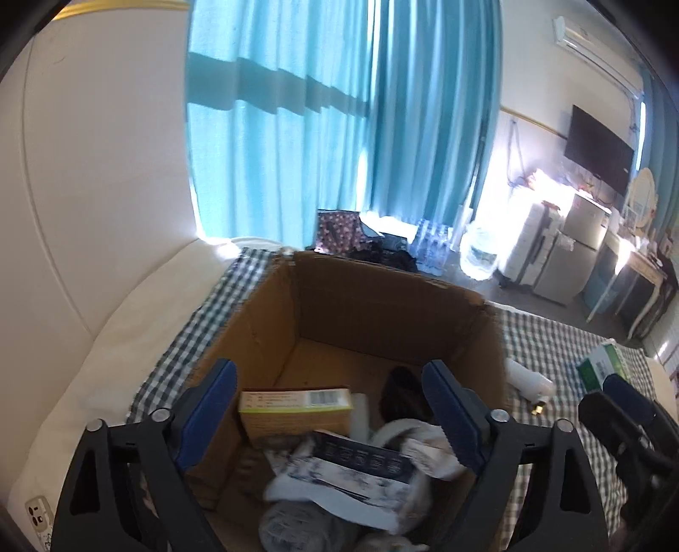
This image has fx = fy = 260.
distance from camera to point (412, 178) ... 174.2 centimetres
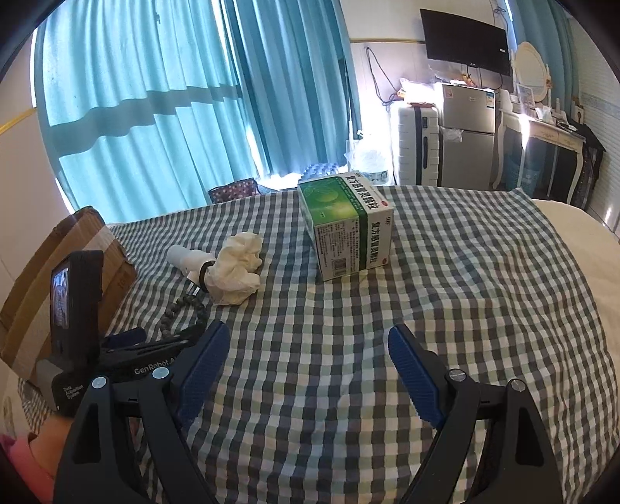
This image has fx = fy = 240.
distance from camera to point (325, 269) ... 23.5 centimetres
